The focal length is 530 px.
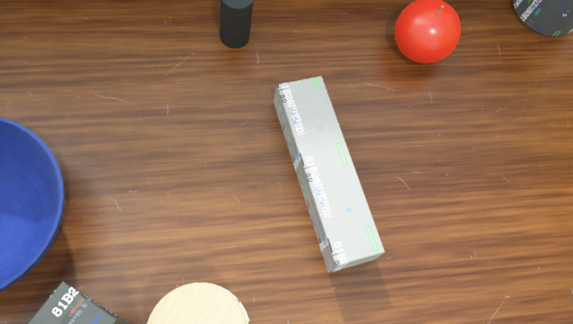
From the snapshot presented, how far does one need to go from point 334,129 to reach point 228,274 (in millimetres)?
167

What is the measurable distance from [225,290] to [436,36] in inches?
13.27

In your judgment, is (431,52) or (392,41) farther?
(392,41)

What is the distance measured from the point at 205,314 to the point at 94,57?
31.1 centimetres

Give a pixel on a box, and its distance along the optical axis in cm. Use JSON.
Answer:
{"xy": [326, 175], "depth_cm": 49.2}

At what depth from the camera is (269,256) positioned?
1.619 feet

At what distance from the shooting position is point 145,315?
0.46 metres

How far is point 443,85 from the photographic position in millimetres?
588

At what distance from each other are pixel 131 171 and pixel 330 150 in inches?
7.47

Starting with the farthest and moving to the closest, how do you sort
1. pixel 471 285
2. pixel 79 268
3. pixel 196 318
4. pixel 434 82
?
pixel 434 82 > pixel 471 285 > pixel 79 268 > pixel 196 318

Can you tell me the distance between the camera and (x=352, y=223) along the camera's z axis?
0.48m

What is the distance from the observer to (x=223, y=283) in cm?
47.9

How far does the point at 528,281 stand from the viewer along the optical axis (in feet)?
1.70

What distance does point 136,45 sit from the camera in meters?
0.56

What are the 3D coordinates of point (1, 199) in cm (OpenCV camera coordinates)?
(-25.5, 3.3, 47.7)

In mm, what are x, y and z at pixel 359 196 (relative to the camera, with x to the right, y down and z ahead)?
(67, 31, 488)

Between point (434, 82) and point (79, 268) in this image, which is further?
point (434, 82)

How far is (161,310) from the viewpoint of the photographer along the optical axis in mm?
363
